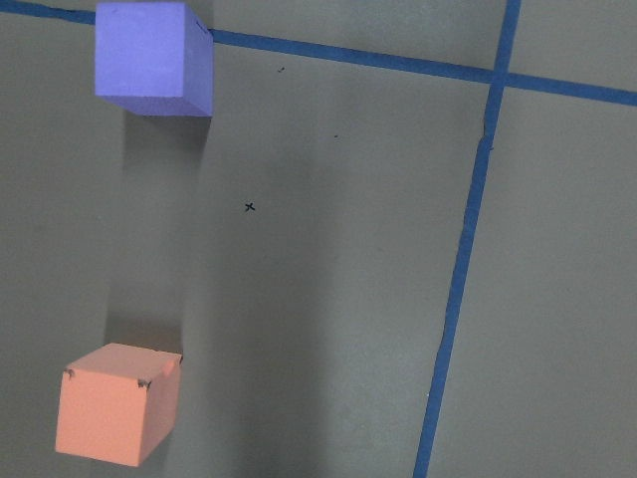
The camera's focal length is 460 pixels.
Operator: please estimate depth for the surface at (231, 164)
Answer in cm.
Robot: 35.2 cm or so.
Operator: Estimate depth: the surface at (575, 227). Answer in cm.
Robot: 33.5 cm from the camera.
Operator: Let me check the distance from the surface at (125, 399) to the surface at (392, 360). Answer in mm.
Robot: roughly 189 mm
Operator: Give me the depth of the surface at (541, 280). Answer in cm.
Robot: Around 33.9 cm.
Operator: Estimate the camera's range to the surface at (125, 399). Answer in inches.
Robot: It's 11.9 in away.
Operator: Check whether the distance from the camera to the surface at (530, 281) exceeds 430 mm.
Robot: No
